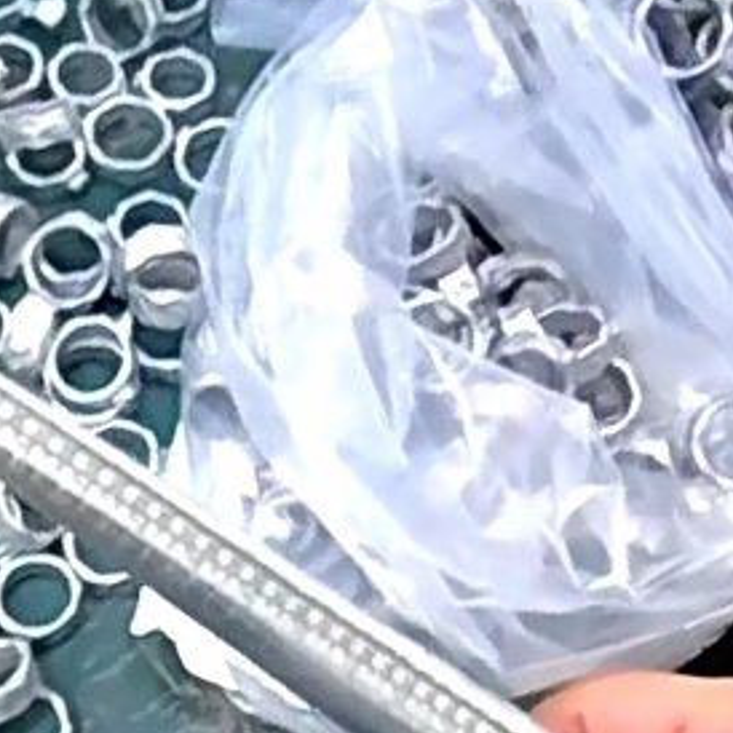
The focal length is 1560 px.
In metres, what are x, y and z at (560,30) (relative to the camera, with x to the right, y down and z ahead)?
(0.041, -0.071, 0.344)

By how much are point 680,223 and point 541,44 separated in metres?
0.049

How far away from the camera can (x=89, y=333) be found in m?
0.376

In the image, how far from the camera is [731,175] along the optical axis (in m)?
0.364

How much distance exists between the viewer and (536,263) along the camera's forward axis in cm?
37.6

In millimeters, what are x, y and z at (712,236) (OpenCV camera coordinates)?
(73, -27, 336)

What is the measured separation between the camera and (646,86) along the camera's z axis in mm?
339

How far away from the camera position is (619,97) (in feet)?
1.119

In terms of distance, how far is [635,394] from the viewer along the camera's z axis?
1.199ft

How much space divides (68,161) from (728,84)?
0.167 metres

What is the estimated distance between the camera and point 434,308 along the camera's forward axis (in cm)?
35.5

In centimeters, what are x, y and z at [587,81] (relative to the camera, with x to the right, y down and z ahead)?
(4.7, -6.1, 34.4)

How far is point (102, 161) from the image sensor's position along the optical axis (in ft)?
1.355

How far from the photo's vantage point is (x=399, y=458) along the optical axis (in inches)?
13.47
